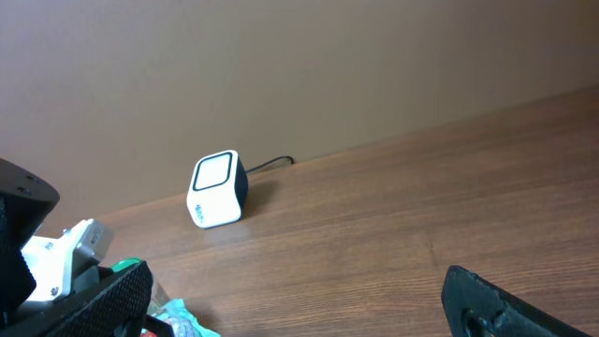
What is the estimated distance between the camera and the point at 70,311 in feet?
0.209

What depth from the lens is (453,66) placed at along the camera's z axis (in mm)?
536

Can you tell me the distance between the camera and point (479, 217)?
0.345 meters

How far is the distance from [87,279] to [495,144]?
535mm

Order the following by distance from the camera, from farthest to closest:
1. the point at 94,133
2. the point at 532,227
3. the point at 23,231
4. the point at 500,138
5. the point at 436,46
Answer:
the point at 94,133 > the point at 436,46 > the point at 500,138 > the point at 532,227 > the point at 23,231

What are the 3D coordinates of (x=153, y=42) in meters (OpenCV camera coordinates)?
(-0.263, -0.230, 0.556)

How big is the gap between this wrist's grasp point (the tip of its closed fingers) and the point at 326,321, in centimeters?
22.9

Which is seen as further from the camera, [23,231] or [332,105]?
[332,105]

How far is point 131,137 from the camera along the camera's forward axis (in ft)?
2.142

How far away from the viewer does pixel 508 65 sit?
0.527 m

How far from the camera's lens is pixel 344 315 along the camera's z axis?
29.1 cm

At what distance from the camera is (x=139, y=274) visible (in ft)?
0.291

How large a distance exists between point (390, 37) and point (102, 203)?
2.454 feet

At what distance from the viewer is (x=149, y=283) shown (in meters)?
0.095

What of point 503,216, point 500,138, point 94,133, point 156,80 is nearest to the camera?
point 503,216

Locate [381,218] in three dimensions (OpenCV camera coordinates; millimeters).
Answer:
(112, 68, 400)

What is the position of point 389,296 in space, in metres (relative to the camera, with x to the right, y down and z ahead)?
(0.090, 0.125, 0.293)

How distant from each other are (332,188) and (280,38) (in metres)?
0.279

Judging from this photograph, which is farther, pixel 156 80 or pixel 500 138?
pixel 156 80

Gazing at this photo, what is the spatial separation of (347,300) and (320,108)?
0.379 meters

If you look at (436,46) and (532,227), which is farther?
(436,46)

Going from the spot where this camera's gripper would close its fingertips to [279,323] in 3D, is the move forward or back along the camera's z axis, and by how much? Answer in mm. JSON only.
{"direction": "forward", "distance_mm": 212}

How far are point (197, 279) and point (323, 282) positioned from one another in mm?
183

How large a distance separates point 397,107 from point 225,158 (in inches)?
13.31

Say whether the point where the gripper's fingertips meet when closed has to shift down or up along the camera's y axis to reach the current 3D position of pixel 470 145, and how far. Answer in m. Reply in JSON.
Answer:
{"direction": "up", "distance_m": 0.070}

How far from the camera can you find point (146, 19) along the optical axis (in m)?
0.538

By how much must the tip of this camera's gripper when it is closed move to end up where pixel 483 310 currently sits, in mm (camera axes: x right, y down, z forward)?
(46, 0, -21)
